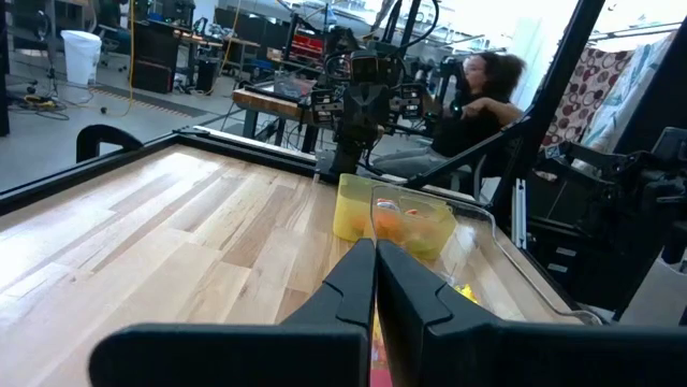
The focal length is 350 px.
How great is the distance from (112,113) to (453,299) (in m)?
4.503

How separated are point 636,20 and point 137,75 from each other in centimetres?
577.4

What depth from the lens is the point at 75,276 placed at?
0.327 metres

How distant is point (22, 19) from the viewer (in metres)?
3.916

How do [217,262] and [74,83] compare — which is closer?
[217,262]

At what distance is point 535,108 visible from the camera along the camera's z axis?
27.42 inches

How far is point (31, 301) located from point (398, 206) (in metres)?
0.493

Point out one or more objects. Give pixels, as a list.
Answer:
- person (483,90)

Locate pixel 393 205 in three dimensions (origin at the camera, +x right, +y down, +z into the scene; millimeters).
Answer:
(79, 15, 580)

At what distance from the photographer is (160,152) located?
67.7cm

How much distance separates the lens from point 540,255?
2.604 ft

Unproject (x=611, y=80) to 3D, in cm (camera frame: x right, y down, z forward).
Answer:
(235.7, -103.2, 305.2)

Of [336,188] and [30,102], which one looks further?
[30,102]

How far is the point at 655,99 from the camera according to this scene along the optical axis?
2122 millimetres

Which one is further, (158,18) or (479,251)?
(158,18)

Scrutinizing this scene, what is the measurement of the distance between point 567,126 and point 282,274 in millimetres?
3754

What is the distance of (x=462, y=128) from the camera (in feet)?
6.793

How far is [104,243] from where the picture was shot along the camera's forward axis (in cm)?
38.3
